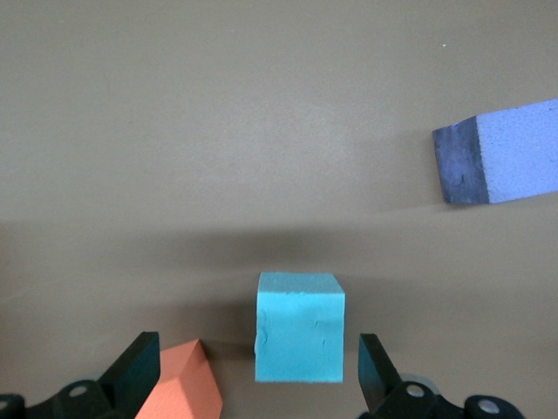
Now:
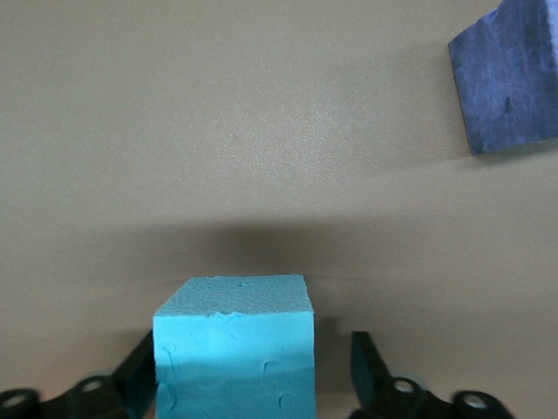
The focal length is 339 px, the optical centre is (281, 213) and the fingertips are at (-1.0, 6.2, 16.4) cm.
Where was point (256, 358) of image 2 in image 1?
[312, 319]
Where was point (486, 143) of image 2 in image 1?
[452, 197]
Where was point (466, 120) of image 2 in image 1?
[442, 181]
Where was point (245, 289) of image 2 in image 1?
[300, 280]
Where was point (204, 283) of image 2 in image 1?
[272, 275]
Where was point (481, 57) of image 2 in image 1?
[450, 147]
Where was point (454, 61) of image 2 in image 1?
[436, 143]
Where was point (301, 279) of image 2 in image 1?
[332, 276]
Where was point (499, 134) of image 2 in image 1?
[458, 194]
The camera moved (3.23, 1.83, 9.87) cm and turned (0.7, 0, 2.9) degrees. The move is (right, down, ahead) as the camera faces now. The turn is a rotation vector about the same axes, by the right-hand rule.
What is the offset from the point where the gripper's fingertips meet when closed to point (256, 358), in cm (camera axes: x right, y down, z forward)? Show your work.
In image 1: (312, 319)
Lens distortion: small
With the camera's turn undone = (312, 319) rotated by (-0.7, 0, -2.9) degrees = (318, 322)
Shift in x = 318 - 256 = 62 px
Pixels from centre = 318 - 281 = 37 px
Depth = (focal length * move right - pixels from centre * move ahead) / shift = (339 * 3.23 - 37 * 9.87) / 62 = (1094.97 - 365.19) / 62 = 729.78 / 62 = 11.8 cm
Right of the camera = (x - centre x) * depth / focal length = (256 - 281) * 11.8 / 339 = -0.9 cm
Down from the camera = (y - centre y) * depth / focal length = (358 - 213) * 11.8 / 339 = 5.0 cm
From the fingertips = (right, down, depth) - fingertips = (-0.9, 5.0, 11.8) - (-1.0, 6.2, 16.4) = (0.1, -1.2, -4.6) cm
If I closed now, would that point be between the fingertips? maybe
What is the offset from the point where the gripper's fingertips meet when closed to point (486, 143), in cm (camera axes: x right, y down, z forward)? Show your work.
In image 1: (452, 197)
Lens distortion: small
With the camera's turn undone = (452, 197) rotated by (-0.7, 0, -2.9) degrees = (451, 193)
Shift in y = 193 - 143 = 50 px
Pixels from centre = 193 - 213 = -20 px
Depth = (focal length * move down - pixels from centre * move ahead) / shift = (339 * 1.83 - (-20) * 9.87) / 50 = (620.37 - (-197.4)) / 50 = 817.77 / 50 = 16.4 cm
Right of the camera = (x - centre x) * depth / focal length = (486 - 281) * 16.4 / 339 = 9.9 cm
Down from the camera = (y - centre y) * depth / focal length = (143 - 213) * 16.4 / 339 = -3.4 cm
From the fingertips = (right, down, depth) - fingertips = (9.9, -3.4, 16.4) - (-1.0, 6.2, 16.4) = (10.9, -9.6, 0.0) cm
If I closed now, would that point be between the fingertips? no
